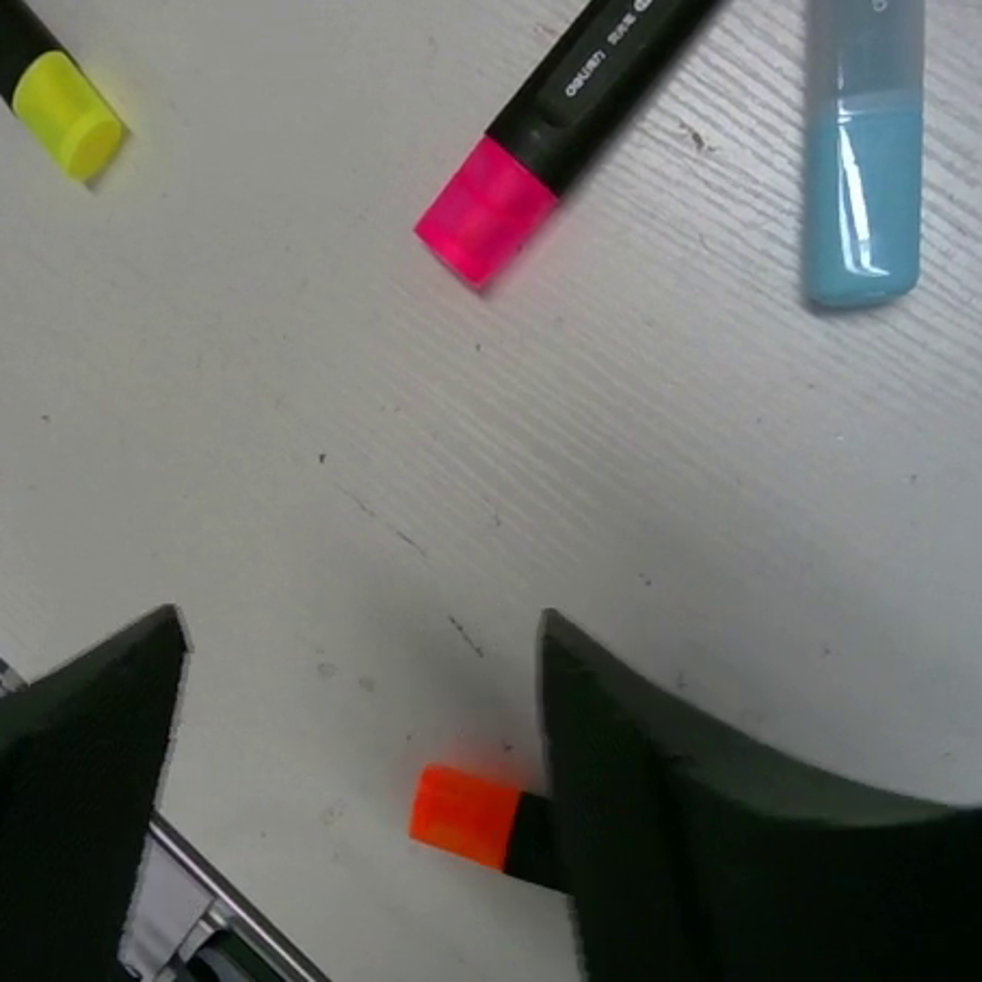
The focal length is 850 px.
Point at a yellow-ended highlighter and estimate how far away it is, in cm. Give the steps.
Location: (11, 44)
Edges: (4, 96), (63, 48)
Span in the image = sqrt((63 - 4)^2 + (96 - 48)^2) = 76 px
True span ≈ 2.6 cm
Depth = focal length * true span / span in the image = 850 * 2.6 / 76 = 29.1 cm
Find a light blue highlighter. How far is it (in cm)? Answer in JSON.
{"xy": [861, 247], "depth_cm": 19.7}
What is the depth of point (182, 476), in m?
0.298
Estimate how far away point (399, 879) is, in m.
0.293
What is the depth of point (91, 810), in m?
0.104
